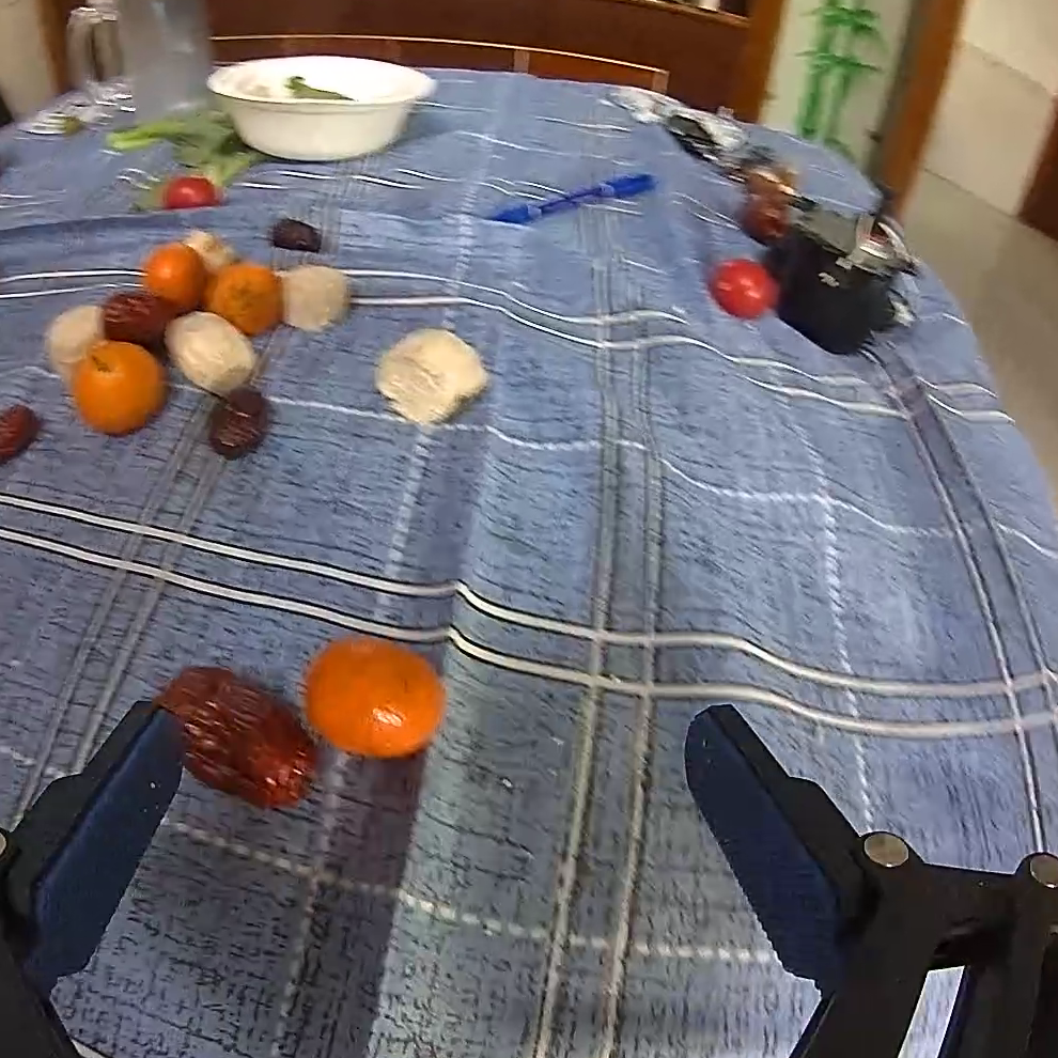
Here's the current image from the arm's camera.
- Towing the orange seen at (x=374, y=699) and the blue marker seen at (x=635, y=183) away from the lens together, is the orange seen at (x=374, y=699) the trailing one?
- Yes
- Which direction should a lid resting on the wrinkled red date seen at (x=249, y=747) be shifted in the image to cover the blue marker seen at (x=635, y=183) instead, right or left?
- Right
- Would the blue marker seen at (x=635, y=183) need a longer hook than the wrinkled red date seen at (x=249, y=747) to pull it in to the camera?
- Yes
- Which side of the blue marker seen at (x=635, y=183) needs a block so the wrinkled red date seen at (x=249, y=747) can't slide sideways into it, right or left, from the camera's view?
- Left
